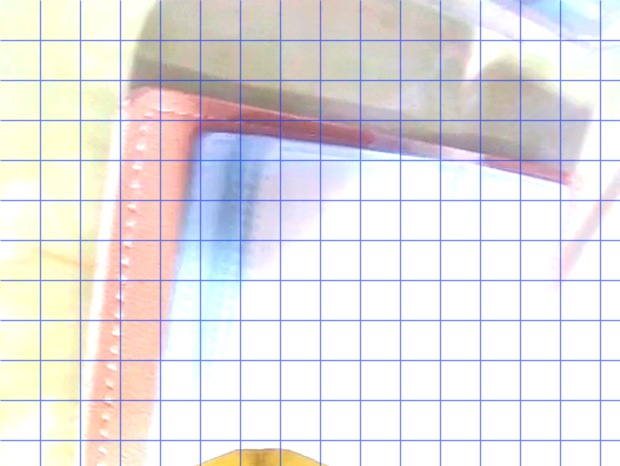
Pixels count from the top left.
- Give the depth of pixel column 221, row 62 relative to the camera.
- 102 millimetres
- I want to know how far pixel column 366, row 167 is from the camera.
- 116 millimetres
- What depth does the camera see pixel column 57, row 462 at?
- 99 millimetres
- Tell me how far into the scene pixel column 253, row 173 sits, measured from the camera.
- 99 millimetres
